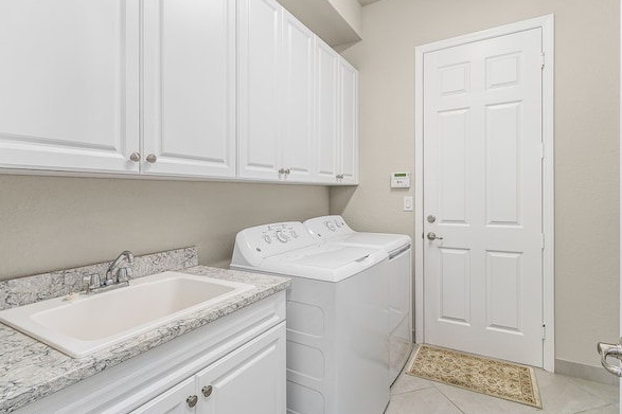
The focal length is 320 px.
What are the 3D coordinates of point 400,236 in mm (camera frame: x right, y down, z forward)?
(689, 229, 2428)

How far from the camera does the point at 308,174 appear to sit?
6.84 ft

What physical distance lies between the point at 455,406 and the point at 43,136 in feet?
7.61

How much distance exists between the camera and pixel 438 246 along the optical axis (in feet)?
8.35

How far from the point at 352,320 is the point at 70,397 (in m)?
1.05

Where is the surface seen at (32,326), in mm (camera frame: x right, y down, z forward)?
(-754, 324, 883)

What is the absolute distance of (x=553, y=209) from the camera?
2128 millimetres

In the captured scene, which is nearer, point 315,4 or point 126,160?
point 126,160

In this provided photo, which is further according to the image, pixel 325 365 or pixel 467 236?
pixel 467 236

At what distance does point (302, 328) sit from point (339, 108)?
5.60ft

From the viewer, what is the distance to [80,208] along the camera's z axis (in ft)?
4.08

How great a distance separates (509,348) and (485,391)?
48 centimetres

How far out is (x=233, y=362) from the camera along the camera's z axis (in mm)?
1094

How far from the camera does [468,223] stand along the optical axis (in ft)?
7.93

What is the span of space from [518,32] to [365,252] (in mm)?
1951

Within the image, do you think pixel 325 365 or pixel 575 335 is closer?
pixel 325 365

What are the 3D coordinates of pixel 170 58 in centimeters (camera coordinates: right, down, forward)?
(-52, -55, 119)

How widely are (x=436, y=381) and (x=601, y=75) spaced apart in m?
2.27

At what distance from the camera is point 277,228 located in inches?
77.2

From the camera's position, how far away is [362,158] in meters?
2.86

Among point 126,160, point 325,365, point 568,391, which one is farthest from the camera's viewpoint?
point 568,391

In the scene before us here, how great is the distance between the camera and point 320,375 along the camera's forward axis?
1408 mm

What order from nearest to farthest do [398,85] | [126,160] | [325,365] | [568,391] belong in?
[126,160], [325,365], [568,391], [398,85]
